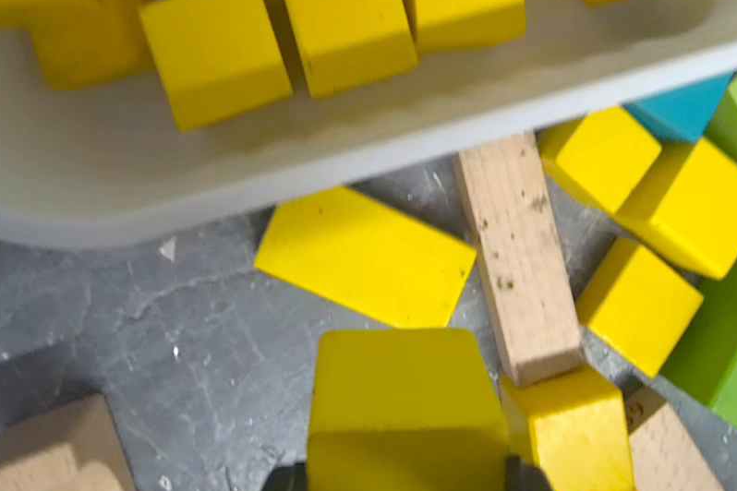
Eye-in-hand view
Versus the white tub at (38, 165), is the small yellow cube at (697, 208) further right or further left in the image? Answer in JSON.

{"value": "right"}

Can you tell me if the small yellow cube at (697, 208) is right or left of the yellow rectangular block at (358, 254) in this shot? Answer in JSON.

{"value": "right"}

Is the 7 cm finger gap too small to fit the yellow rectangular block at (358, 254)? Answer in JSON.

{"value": false}

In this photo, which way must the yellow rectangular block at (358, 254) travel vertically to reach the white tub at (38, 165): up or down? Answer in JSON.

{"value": "up"}

